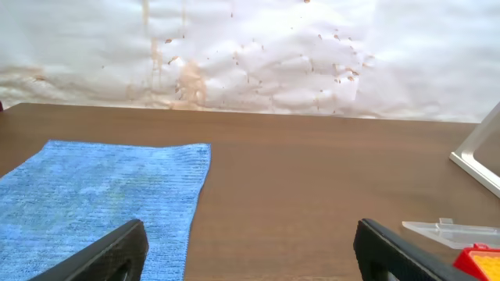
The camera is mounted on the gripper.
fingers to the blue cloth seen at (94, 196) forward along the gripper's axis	18.9 cm
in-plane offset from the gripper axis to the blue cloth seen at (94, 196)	left: 21.7 cm, down: 14.6 cm
